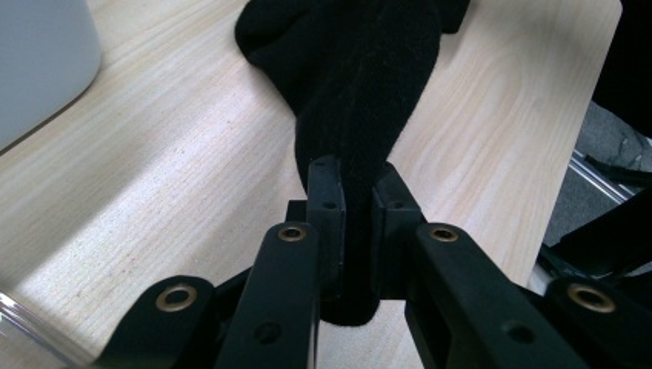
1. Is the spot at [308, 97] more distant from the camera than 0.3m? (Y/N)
N
